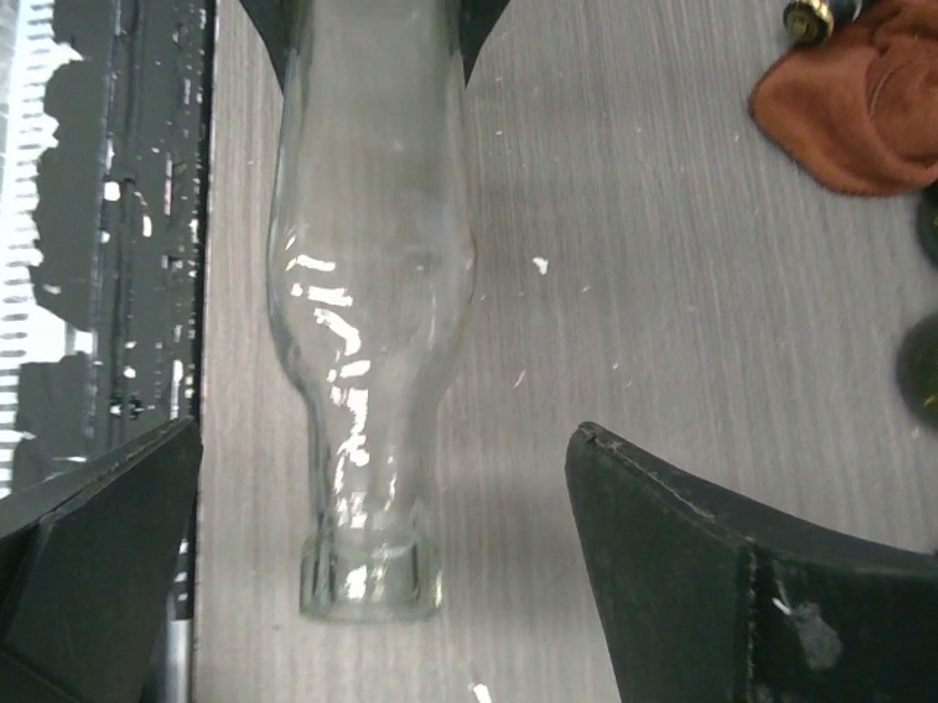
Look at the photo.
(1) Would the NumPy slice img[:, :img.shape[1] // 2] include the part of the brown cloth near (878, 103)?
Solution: No
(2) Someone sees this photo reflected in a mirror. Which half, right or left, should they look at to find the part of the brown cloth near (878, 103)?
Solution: Left
